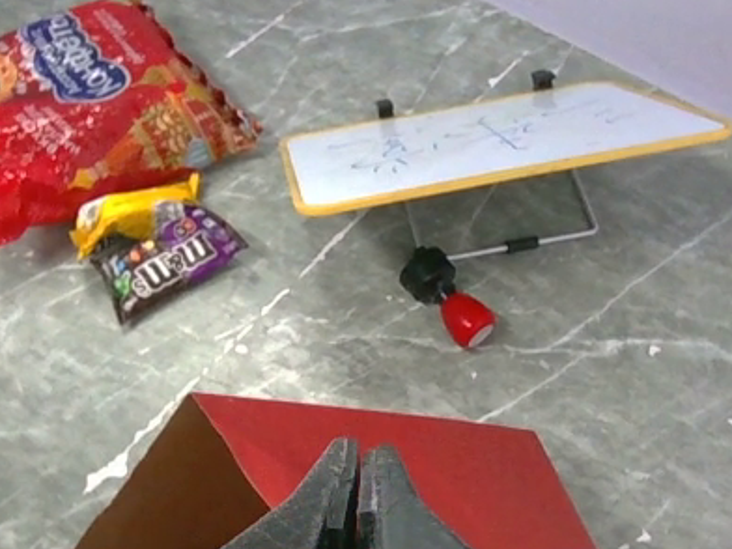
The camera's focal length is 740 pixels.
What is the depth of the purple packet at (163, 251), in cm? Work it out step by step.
Real size ~ 10.2 cm
Opposite edges: (106, 285), (221, 218)
Apparent size = sqrt((221 - 106)**2 + (285 - 218)**2) = 133 px
Depth = focal length * real size / apparent size = 740 * 10.2 / 133 = 56.8 cm
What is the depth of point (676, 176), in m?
0.64
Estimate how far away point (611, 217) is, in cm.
62.0
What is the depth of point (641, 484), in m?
0.51
